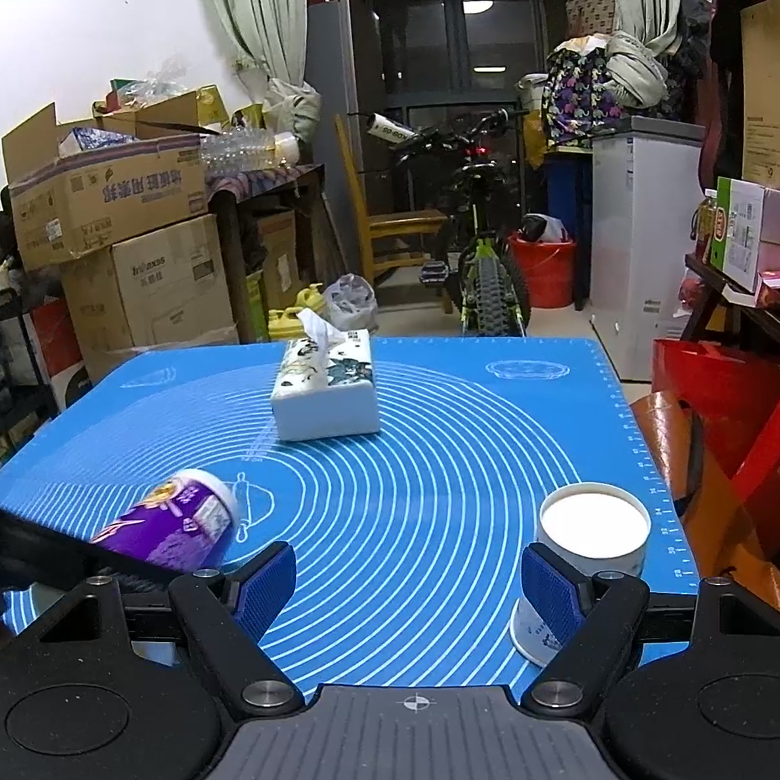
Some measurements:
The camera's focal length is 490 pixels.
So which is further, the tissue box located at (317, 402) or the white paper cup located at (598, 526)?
The tissue box, it's more distant.

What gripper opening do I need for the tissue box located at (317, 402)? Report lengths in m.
About 0.086 m, judging by the image.

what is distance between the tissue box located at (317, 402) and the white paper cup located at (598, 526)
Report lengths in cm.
26.8 cm

